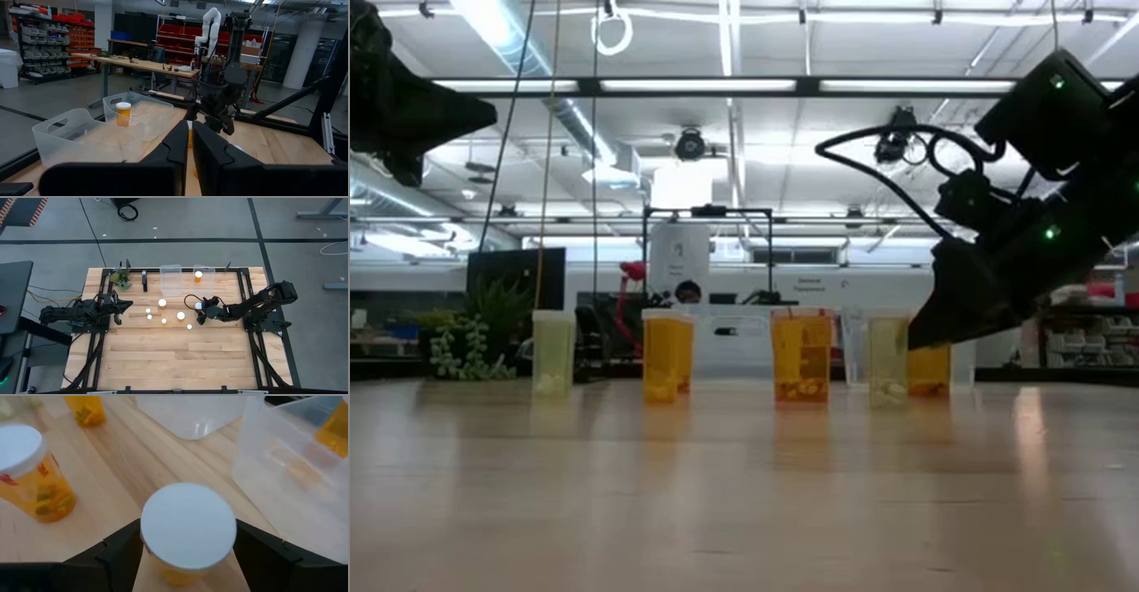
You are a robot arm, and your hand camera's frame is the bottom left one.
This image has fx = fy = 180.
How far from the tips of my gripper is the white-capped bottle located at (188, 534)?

Something like 1.2 inches.

